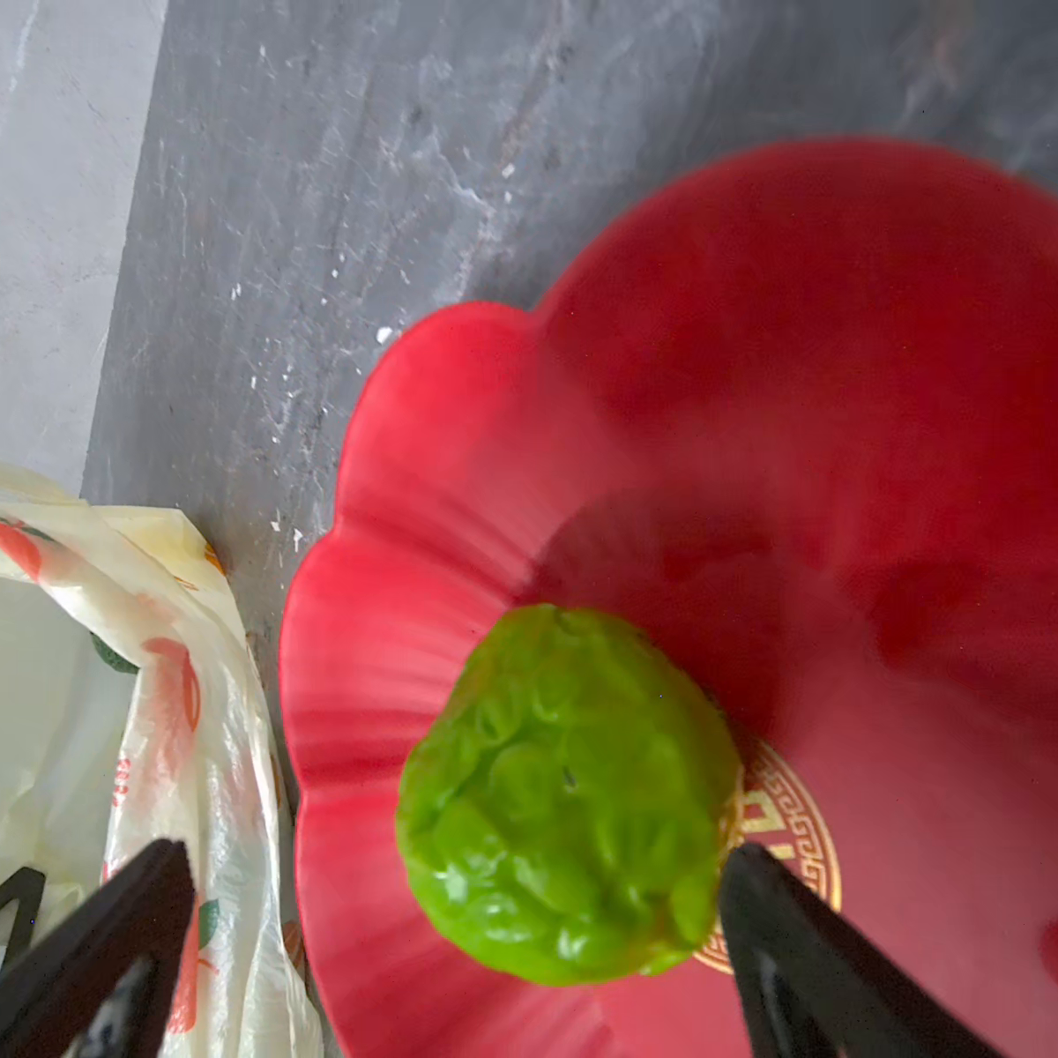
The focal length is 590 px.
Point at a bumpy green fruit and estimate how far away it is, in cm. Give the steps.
Location: (574, 769)
Edge pixels: (405, 767), (731, 827)
Span in pixels = √((731 - 405)² + (827 - 767)²) = 331 px
Real span ≈ 6.4 cm
Depth = focal length × real span / span in pixels = 590 × 6.4 / 331 = 11.4 cm
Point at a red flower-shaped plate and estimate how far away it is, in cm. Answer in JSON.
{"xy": [850, 431], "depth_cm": 9.8}
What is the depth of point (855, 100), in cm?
11.6
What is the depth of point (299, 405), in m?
0.291
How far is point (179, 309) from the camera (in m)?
0.406
